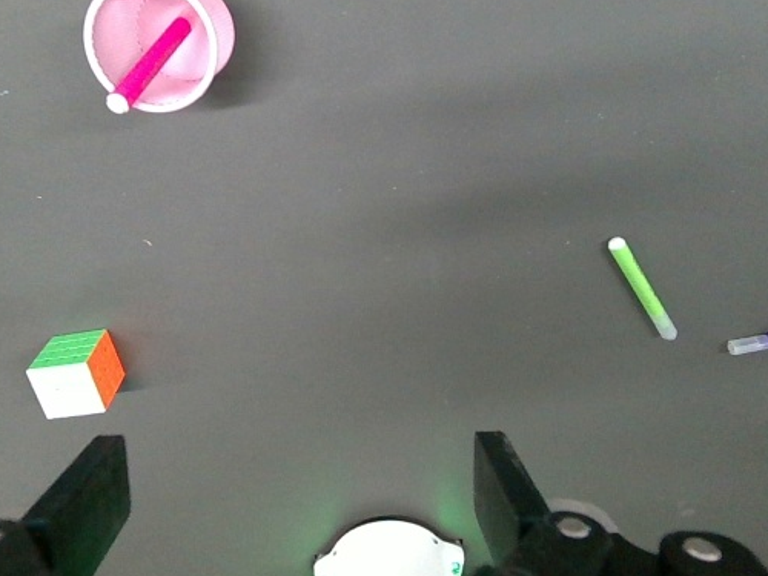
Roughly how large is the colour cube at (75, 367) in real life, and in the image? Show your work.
Real span ≈ 8.4 cm
Endpoints: (70, 333), (82, 415)
Span in pixels = √((82 - 70)² + (415 - 333)²) = 83 px
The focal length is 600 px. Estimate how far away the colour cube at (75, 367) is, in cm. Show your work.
Depth = focal length · real span / span in pixels = 600 · 8.4 / 83 = 60.7 cm
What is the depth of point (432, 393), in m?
0.645
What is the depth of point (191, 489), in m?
0.706
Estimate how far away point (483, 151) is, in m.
0.532
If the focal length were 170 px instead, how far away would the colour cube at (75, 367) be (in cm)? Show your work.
Depth = focal length · real span / span in pixels = 170 · 8.4 / 83 = 17.2 cm
